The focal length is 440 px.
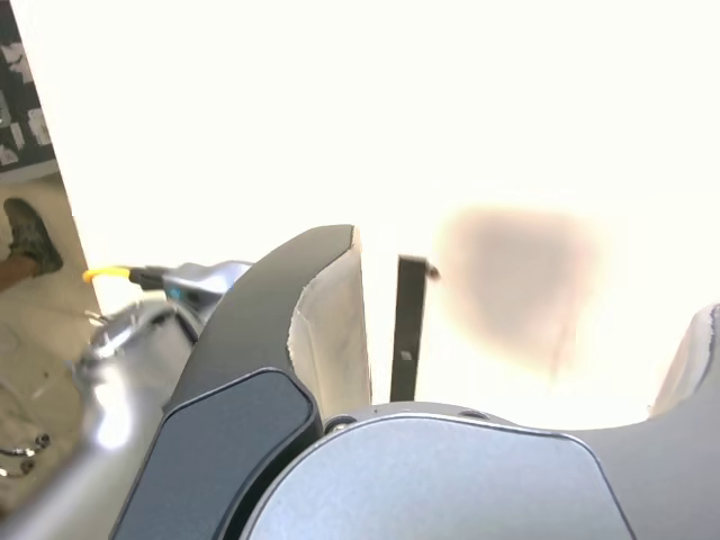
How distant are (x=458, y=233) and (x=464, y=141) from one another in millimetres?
57

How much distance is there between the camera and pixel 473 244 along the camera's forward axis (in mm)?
279

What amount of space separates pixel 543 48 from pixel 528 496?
0.761 feet

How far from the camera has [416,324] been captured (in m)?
0.318

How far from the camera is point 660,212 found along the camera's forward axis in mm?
239

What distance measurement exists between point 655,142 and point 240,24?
23.8cm

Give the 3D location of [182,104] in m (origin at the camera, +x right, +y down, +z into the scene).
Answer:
(-0.115, -0.110, 0.289)

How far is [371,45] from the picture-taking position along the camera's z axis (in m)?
0.243

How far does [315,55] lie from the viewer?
0.253 m

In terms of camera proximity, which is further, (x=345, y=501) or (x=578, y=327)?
(x=578, y=327)

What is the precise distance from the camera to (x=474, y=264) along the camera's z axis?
11.20 inches

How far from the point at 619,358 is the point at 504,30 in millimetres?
212

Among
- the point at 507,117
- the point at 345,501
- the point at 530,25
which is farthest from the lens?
the point at 507,117

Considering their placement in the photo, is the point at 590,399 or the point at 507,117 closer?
the point at 507,117

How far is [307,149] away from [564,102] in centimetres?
15.0

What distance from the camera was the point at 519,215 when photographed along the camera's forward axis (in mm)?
262

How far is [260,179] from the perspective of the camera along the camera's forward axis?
301mm

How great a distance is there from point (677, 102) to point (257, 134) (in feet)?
0.770

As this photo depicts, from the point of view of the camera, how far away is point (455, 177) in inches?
10.35

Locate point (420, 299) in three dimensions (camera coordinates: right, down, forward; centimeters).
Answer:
(4.4, 2.0, 30.7)

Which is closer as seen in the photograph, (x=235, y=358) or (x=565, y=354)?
(x=235, y=358)

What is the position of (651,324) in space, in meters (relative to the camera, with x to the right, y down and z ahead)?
(0.182, 0.033, 0.268)

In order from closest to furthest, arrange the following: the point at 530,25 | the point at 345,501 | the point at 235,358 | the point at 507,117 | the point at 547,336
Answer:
1. the point at 345,501
2. the point at 235,358
3. the point at 530,25
4. the point at 507,117
5. the point at 547,336
